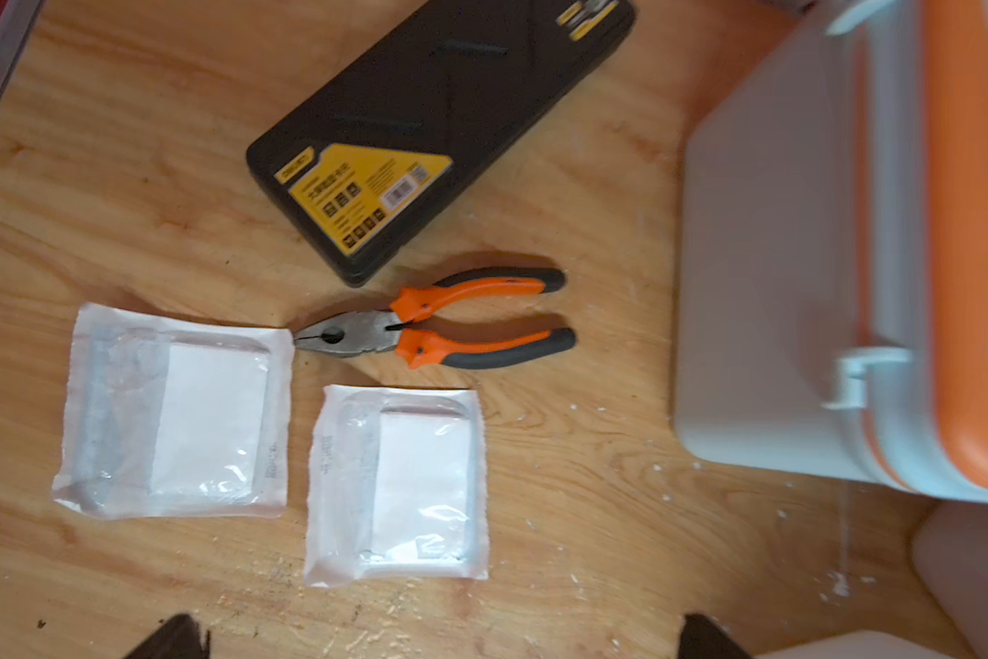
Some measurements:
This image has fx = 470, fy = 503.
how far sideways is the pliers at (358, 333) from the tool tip 47 mm to the left.
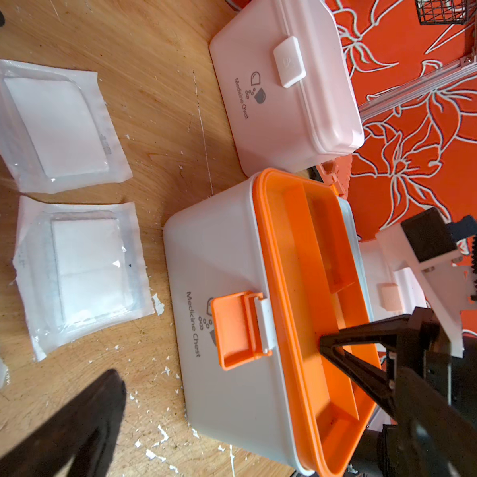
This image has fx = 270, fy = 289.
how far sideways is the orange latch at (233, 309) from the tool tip 19 mm to the left.
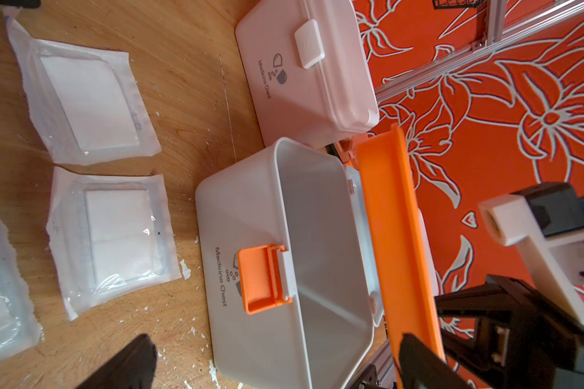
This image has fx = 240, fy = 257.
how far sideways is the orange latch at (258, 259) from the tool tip 15 mm to the left.
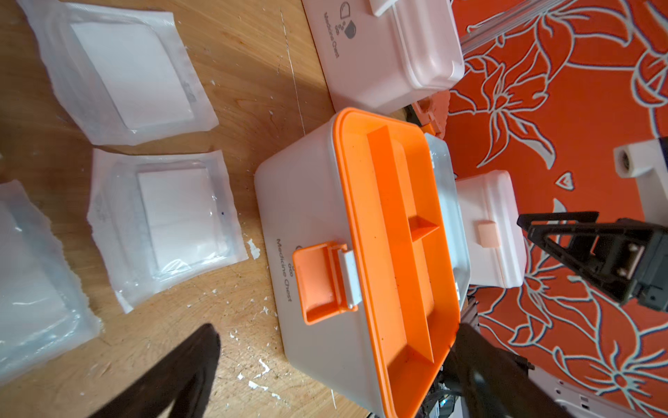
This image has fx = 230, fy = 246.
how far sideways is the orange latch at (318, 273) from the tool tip 13 mm to the left.
